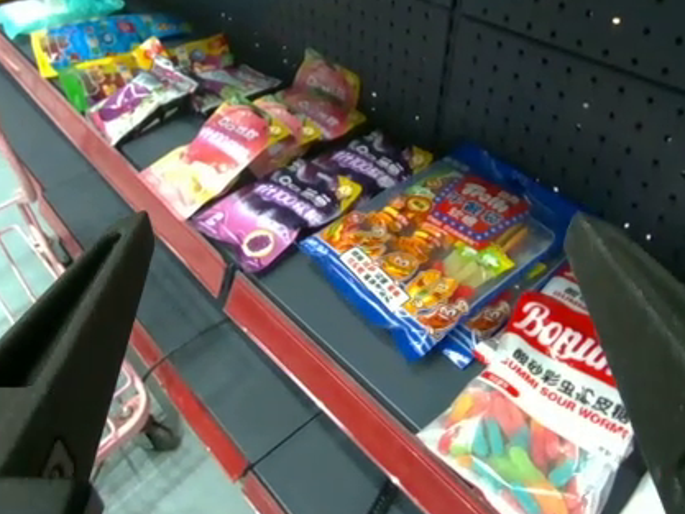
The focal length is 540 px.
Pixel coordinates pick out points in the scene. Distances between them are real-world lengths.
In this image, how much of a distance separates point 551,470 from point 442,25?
0.435 metres

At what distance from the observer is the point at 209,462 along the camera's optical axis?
36.41 inches

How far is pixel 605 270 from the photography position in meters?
0.115

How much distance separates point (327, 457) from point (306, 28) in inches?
24.64

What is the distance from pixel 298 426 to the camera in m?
0.858

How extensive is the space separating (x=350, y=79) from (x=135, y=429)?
642 mm

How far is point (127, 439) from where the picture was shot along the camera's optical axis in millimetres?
871

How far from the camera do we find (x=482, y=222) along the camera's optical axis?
52.0 cm

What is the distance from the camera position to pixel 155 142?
27.48 inches

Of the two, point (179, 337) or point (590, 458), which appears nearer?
point (590, 458)

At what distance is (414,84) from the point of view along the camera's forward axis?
643 millimetres

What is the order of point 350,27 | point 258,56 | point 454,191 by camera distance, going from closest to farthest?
point 454,191, point 350,27, point 258,56

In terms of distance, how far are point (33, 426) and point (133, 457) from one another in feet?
3.221

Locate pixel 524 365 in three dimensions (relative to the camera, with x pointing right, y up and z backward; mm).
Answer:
(137, -82, -414)

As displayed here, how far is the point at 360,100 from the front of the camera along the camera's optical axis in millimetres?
735

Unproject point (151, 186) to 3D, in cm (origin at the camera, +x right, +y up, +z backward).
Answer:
(-22.5, 8.3, -62.9)

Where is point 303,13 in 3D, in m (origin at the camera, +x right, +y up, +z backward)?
(-0.054, 0.331, -0.730)

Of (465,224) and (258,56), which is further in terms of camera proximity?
(258,56)

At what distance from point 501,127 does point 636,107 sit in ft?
0.460

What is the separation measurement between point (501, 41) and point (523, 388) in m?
0.330

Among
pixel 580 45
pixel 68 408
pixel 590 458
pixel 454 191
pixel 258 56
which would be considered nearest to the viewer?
pixel 68 408

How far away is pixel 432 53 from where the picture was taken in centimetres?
59.9
